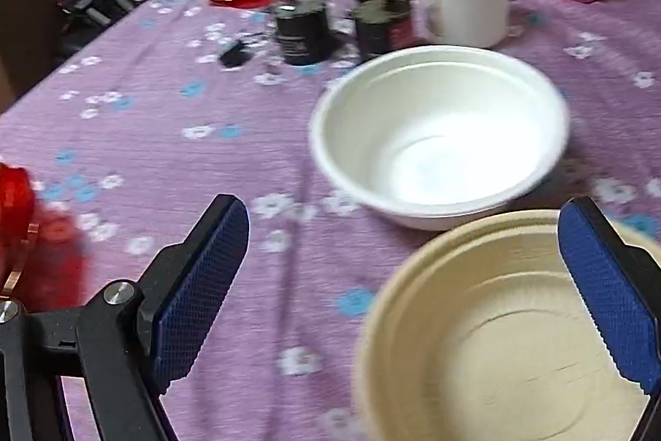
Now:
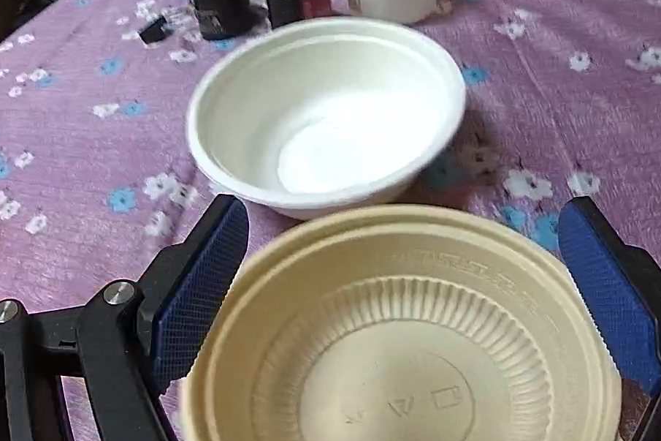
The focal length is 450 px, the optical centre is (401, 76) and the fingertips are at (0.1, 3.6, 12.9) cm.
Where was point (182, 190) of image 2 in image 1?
[297, 208]
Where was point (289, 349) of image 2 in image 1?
[434, 345]
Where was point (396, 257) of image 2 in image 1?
[518, 256]
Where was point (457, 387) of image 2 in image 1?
[577, 364]
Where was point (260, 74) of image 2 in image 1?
[369, 98]
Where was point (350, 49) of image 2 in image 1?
[449, 73]
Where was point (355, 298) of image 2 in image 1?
[486, 295]
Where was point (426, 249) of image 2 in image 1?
[542, 247]
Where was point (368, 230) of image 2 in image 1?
[501, 233]
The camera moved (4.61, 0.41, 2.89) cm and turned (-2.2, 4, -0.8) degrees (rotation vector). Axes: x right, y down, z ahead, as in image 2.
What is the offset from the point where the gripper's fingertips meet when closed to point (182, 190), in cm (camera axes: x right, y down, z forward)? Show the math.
In image 1: (297, 208)
Lens distortion: too large to triangulate
Depth by eye: about 24.6 cm
Right of the camera: about -13.4 cm
Down from the camera: about 7.0 cm
Offset = (right, down, depth) - fingertips = (-13.4, 7.0, 24.6) - (0.1, 3.6, 12.9) = (-13.5, 3.4, 11.7) cm
Between the fingers? no
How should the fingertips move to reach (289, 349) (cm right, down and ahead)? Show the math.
In image 1: (434, 345)
Lens distortion: too large to triangulate
Depth by eye: about 16.0 cm
Right of the camera: about -4.7 cm
Down from the camera: about 11.5 cm
Offset = (right, down, depth) - fingertips = (-4.7, 11.5, 16.0) - (0.1, 3.6, 12.9) = (-4.8, 7.9, 3.1) cm
Between the fingers? no
